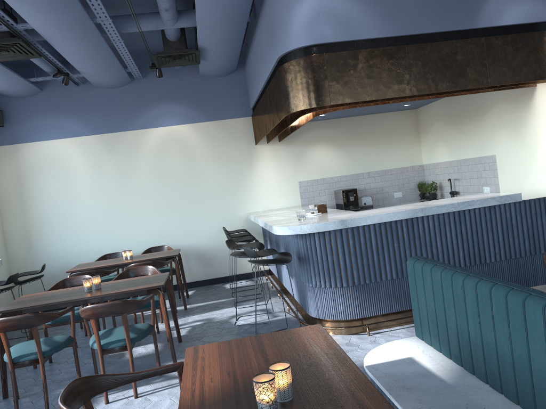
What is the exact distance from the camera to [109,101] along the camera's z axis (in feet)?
24.8

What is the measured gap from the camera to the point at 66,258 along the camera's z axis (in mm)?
7519

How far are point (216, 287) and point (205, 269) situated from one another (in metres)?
0.44

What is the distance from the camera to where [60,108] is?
745cm

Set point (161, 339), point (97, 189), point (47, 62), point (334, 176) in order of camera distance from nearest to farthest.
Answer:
point (161, 339) → point (47, 62) → point (97, 189) → point (334, 176)

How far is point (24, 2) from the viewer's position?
414 cm

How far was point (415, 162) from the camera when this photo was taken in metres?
8.30

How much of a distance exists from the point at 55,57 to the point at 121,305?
205 inches

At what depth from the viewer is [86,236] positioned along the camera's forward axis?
24.8 ft

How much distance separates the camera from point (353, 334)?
176 inches

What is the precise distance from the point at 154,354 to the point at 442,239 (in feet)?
9.95

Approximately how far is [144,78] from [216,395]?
22.1 ft

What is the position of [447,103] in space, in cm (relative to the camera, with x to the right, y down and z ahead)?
(267, -155, 724)

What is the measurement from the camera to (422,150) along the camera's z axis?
8279mm

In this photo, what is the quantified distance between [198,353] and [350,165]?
6.25 m

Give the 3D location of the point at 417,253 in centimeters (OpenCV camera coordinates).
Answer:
(138, 47, 451)

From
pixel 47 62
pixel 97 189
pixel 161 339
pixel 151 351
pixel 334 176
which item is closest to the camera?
pixel 151 351

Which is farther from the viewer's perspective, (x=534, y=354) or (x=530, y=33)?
(x=530, y=33)

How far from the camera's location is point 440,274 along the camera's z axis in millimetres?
2509

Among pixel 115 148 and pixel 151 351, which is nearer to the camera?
pixel 151 351

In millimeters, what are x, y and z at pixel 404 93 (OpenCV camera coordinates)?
(1308, -1097, 4687)

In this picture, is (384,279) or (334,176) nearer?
(384,279)

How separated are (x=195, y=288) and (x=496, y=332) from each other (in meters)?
6.11
